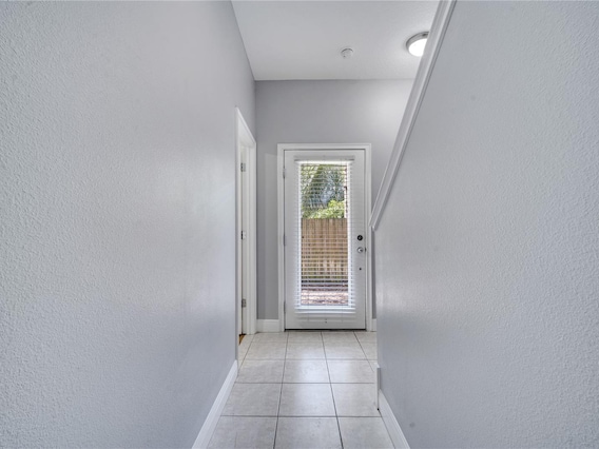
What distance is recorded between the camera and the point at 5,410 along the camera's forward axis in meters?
0.55

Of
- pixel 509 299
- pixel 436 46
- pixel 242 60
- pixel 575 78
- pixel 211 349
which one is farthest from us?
pixel 242 60

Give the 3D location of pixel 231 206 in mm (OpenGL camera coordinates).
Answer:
(-471, 128, -2286)

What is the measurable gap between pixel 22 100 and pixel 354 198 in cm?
301

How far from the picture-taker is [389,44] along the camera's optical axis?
281 cm

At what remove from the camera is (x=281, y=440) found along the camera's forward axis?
5.37 ft

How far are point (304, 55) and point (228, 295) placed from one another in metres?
2.21

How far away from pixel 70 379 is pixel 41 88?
1.91 feet

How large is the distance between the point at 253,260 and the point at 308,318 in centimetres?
83

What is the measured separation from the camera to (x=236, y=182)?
246 cm

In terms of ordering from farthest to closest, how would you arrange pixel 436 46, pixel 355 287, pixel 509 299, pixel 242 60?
1. pixel 355 287
2. pixel 242 60
3. pixel 436 46
4. pixel 509 299

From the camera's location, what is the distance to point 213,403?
1756mm

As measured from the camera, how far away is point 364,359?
2633 millimetres

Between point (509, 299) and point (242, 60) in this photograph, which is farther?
point (242, 60)

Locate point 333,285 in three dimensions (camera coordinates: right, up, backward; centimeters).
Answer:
(36, -63, -342)

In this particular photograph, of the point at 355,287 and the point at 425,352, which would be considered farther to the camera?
the point at 355,287

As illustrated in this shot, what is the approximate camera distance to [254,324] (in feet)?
11.0

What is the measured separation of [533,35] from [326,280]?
118 inches

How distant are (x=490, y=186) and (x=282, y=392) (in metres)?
1.88

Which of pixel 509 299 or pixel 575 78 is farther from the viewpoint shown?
pixel 509 299

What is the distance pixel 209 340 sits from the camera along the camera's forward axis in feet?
5.53

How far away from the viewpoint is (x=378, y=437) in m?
1.63

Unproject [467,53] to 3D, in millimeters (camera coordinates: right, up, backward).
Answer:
(420, 428, -820)
